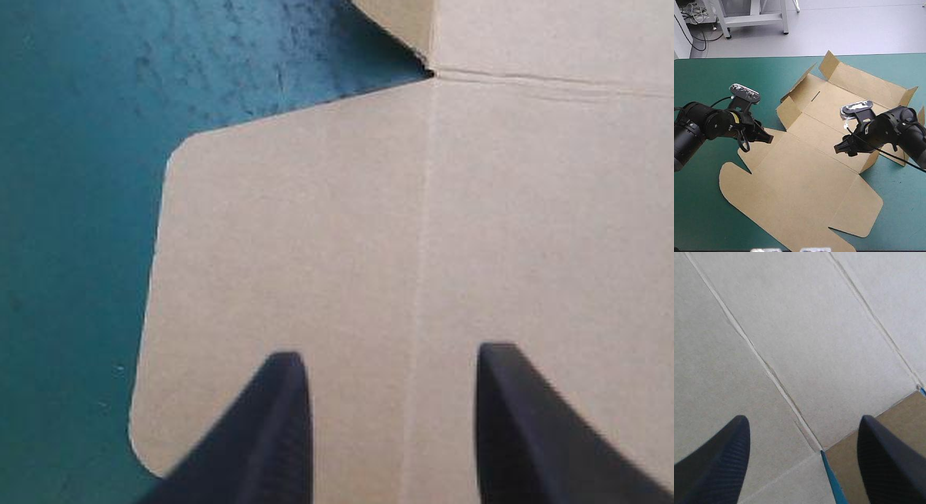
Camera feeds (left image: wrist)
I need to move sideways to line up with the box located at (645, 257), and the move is four inches right.
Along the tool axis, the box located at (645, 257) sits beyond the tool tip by six inches.
